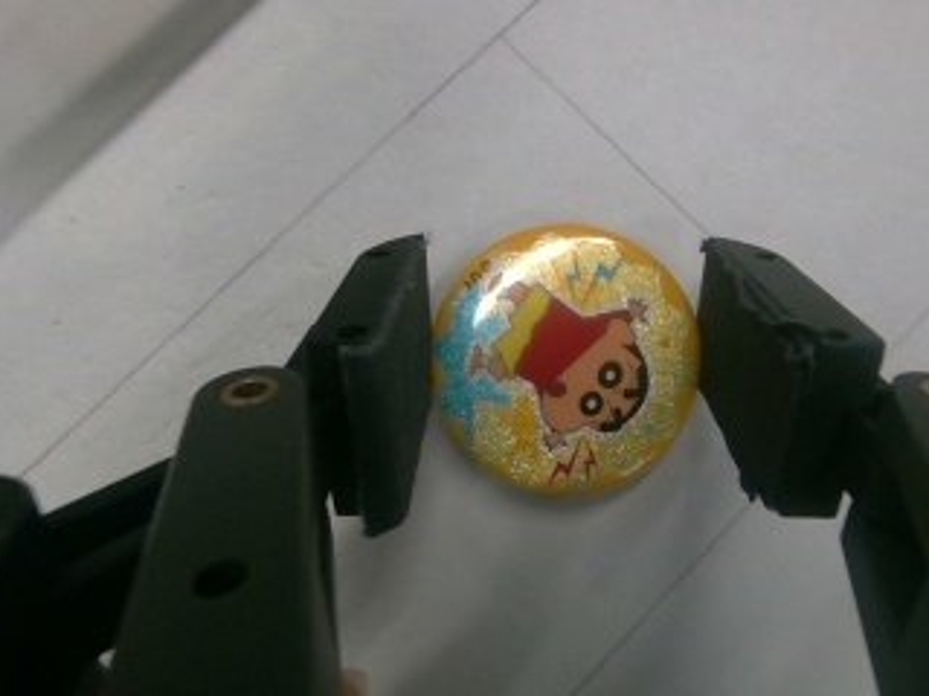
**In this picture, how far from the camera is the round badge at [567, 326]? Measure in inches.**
3.7

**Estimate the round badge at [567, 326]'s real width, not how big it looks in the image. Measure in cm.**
4.1

